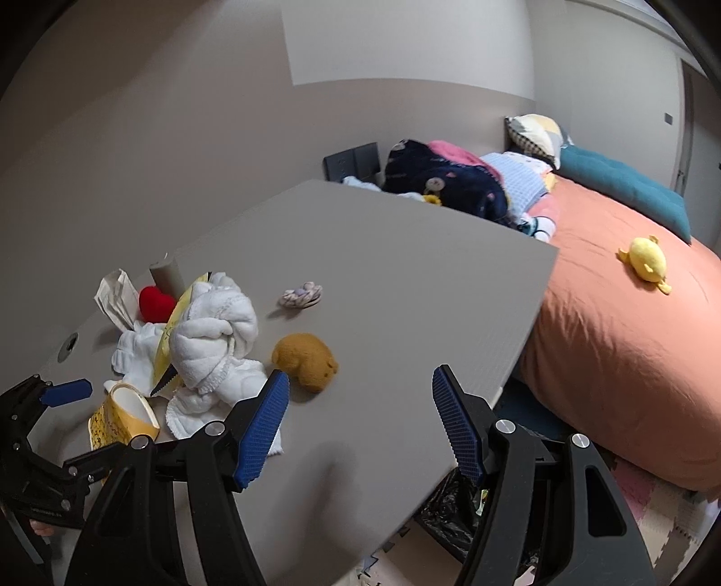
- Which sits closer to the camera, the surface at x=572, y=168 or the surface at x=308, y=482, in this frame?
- It's the surface at x=308, y=482.
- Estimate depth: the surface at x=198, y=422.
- 172 mm.
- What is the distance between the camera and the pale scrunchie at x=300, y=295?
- I'd say 251 mm.
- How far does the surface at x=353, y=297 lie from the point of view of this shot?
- About 264 mm.
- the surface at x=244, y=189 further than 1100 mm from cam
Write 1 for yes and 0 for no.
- 0
